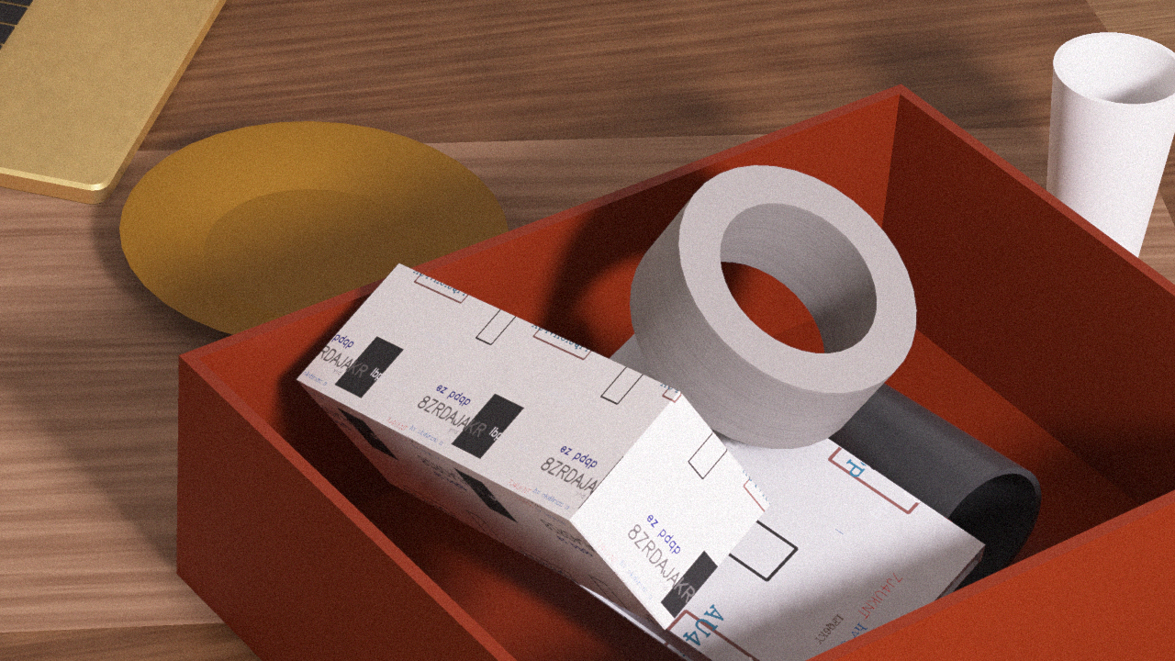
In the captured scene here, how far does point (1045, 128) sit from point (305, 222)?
0.396 metres

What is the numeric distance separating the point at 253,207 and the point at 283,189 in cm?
2.1

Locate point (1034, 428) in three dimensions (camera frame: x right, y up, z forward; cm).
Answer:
(20.8, -4.6, 194.5)

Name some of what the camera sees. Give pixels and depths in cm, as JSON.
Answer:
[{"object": "box", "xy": [537, 442], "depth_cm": 165.6}, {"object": "cup", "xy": [1111, 130], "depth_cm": 197.9}]

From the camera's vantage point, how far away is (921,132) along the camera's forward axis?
194.8 cm

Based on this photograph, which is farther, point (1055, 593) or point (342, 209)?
point (342, 209)

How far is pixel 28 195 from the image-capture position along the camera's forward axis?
2.046 meters

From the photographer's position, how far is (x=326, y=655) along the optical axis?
1731 millimetres

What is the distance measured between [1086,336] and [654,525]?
334 millimetres

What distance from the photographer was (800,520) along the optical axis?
1786 millimetres

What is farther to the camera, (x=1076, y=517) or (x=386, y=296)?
(x=1076, y=517)

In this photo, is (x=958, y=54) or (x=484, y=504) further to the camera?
(x=958, y=54)

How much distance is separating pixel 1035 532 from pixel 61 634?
1.444ft

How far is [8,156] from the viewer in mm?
2050

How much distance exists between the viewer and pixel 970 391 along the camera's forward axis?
196.4cm

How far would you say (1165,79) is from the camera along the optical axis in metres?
2.015

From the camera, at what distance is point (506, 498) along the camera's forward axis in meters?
1.665

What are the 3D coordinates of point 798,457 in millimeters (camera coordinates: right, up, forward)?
(91, -55, 1805)
